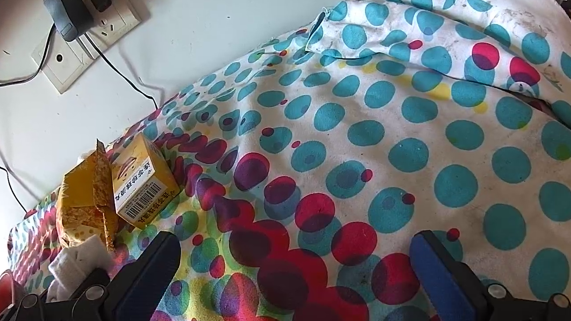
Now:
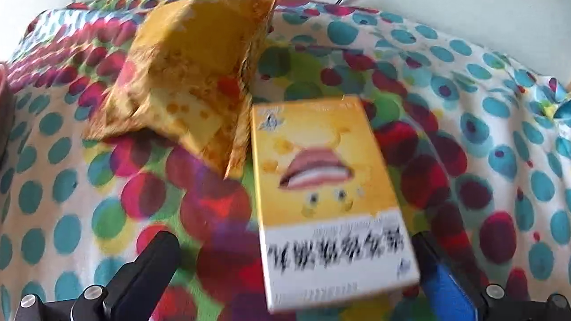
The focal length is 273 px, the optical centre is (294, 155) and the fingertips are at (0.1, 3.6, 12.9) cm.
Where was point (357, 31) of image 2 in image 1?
[156, 123]
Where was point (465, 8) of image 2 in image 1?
[221, 39]
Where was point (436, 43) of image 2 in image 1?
[214, 82]
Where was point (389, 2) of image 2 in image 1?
[183, 81]
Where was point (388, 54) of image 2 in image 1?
[174, 122]
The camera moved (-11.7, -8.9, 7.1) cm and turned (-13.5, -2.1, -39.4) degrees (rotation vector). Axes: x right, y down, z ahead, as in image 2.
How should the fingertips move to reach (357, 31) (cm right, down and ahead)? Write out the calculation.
Match in image 1: (156, 123)
Lens distortion: too large to triangulate
Depth by eye ~ 19.3 cm
Right of the camera ~ 4.9 cm
Down from the camera ~ -9.7 cm
From the fingertips = (right, down, depth) - fingertips = (4.9, -9.7, 19.3) - (0.1, 3.6, 12.9) = (4.8, -13.3, 6.4) cm
Between the fingers? no
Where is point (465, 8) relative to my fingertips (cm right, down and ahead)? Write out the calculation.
Match in image 1: (221, 39)
Lens distortion: too large to triangulate
Depth by eye ~ 20.6 cm
Right of the camera ~ 17.4 cm
Down from the camera ~ -14.9 cm
From the fingertips = (right, down, depth) - fingertips = (17.4, -14.9, 20.6) - (0.1, 3.6, 12.9) = (17.3, -18.5, 7.7) cm
Between the fingers? no
